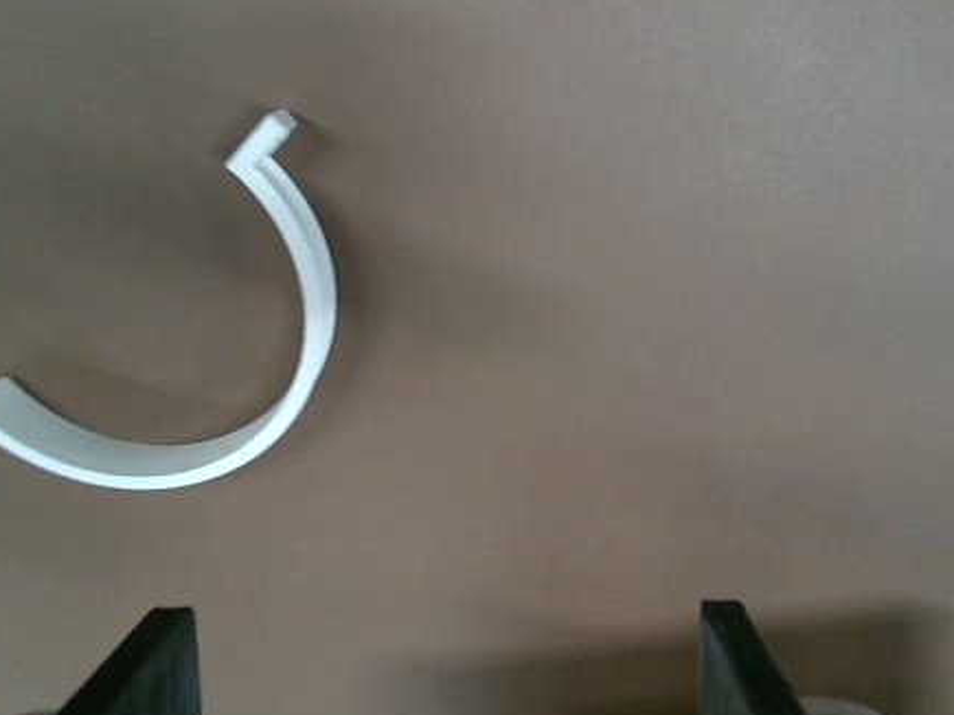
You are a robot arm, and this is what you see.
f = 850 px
Is the white C-shaped strip near 5,413 leftwards compared to the claw? yes
find the forward offset of the white C-shaped strip near 5,413 from the fingertips along the gripper's axis
Tell me briefly. Roughly 7 inches.
